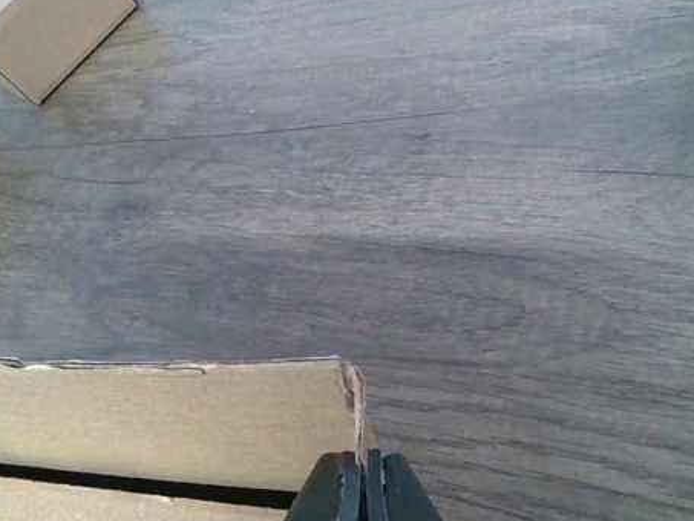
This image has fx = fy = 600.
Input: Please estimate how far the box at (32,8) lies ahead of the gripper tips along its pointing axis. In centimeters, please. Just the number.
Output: 37.4
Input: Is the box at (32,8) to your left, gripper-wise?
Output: yes
